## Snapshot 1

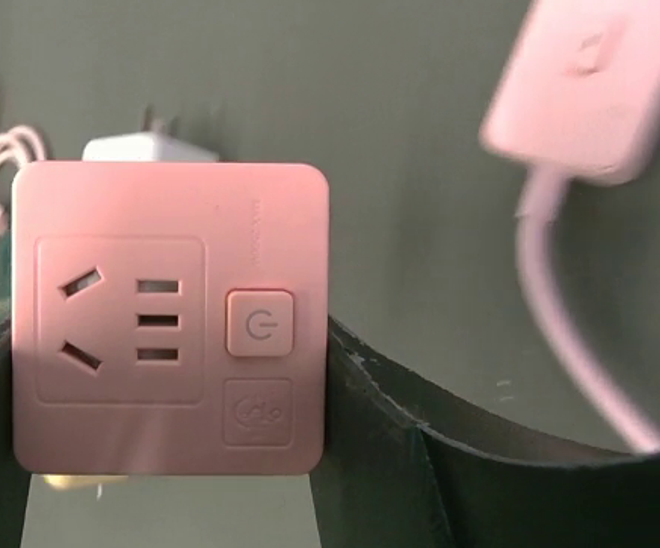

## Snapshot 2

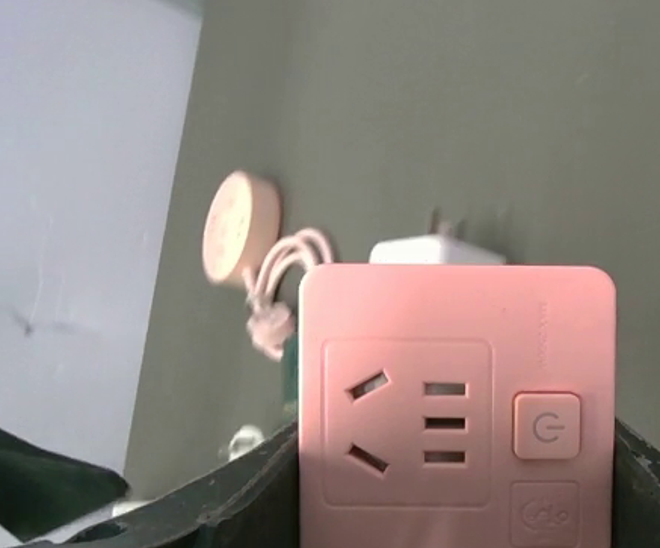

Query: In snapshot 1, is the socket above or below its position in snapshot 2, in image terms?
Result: above
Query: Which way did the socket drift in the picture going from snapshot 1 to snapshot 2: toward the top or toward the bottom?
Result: toward the bottom
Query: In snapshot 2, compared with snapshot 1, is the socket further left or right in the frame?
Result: right
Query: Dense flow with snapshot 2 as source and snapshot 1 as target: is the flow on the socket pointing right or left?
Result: left
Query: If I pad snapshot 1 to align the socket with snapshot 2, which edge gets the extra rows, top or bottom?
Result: top
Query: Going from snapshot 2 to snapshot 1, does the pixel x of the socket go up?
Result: no
